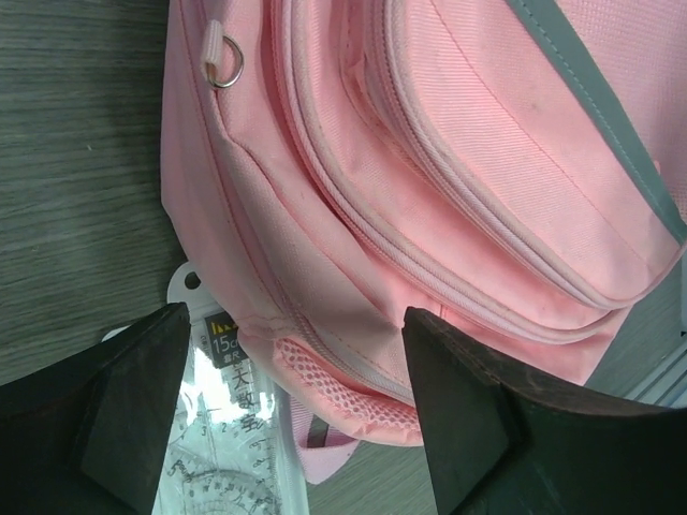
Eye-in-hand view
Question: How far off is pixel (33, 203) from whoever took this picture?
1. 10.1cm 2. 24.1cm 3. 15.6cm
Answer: 3

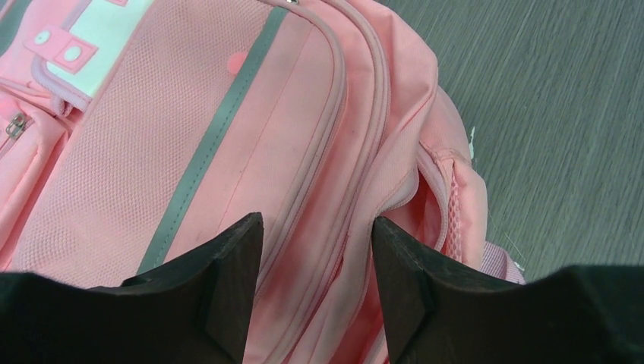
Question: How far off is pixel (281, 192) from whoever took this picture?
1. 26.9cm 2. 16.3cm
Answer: 2

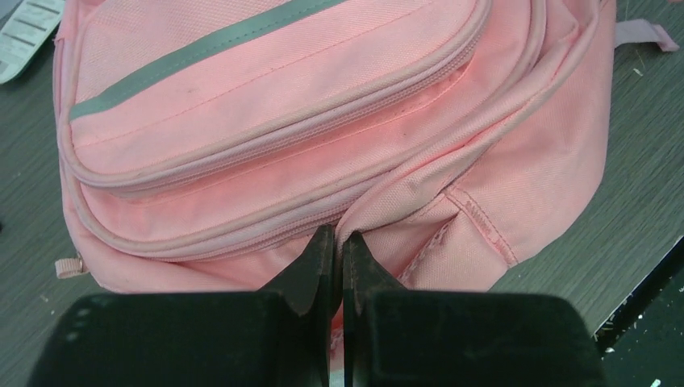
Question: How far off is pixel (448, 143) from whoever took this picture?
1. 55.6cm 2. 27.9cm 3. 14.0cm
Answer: 3

